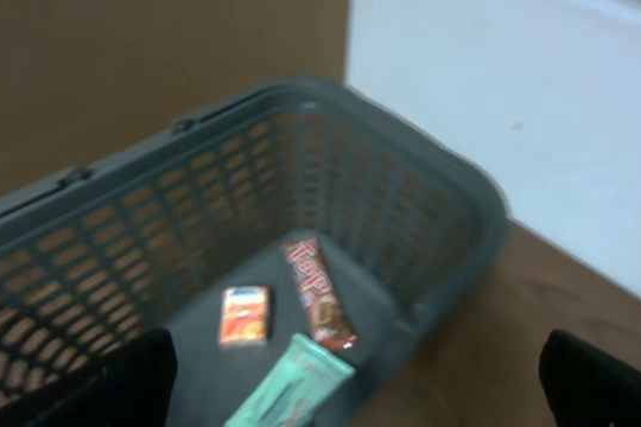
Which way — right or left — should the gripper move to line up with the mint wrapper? left
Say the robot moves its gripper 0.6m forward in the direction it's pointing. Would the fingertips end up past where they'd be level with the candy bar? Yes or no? yes
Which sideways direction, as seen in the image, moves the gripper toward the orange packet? left
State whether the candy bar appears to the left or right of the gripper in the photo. left
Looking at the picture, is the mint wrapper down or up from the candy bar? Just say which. down
